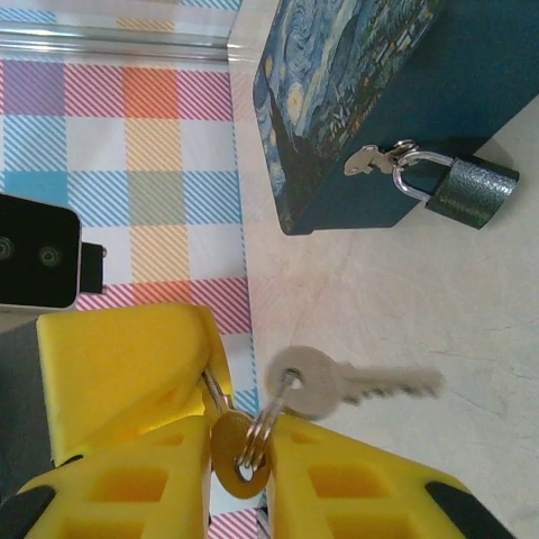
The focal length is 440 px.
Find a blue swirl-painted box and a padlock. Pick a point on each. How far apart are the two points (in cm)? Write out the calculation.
Blue swirl-painted box: pixel (355, 73), depth ≈ 18.8 cm
Padlock: pixel (475, 185), depth ≈ 19.9 cm
Difference across the image ≈ 7.4 cm
Depth difference = 19.9 − 18.8 = 1.1 cm
Straight-line distance = √(difference across the image² + depth difference²) = √(7.4² + 1.1²) = 7.5 cm
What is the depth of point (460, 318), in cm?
23.8
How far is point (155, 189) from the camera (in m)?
0.689
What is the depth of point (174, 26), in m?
0.679
